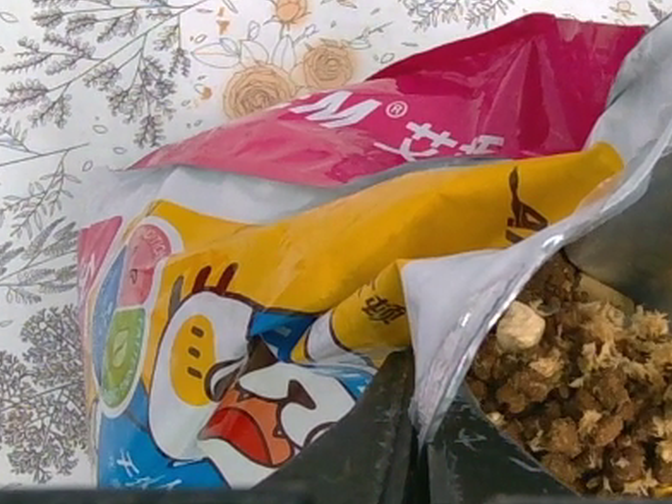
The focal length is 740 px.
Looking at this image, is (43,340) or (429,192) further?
(43,340)

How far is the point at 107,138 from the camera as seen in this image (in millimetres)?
405

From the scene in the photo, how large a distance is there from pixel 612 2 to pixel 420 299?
1.204ft

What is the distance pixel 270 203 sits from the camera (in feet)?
0.62

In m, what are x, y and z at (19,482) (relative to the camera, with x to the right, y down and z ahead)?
(-0.153, 0.113, 0.378)

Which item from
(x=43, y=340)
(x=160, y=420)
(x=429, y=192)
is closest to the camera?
(x=429, y=192)

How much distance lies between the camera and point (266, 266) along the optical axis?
165mm

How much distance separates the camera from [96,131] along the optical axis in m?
0.41

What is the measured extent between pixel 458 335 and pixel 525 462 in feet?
0.09

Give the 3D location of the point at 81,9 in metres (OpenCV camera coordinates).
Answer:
(-0.133, -0.129, 0.415)

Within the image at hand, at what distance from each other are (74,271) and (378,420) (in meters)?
0.32

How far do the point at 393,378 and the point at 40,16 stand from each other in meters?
0.36

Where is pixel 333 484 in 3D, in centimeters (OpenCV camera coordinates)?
(0.0, 2.6, 8.1)

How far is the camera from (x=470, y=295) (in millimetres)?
114

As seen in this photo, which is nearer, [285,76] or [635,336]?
[635,336]

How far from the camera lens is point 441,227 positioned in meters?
0.15

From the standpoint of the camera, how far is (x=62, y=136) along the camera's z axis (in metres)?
0.41

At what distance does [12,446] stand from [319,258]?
290 millimetres

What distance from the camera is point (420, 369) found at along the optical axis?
0.12 m

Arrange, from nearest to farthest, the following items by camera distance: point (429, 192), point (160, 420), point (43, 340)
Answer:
point (429, 192) < point (160, 420) < point (43, 340)

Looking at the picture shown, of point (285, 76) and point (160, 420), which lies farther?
point (285, 76)

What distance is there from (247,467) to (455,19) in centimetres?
32.3

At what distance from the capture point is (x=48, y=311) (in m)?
0.39
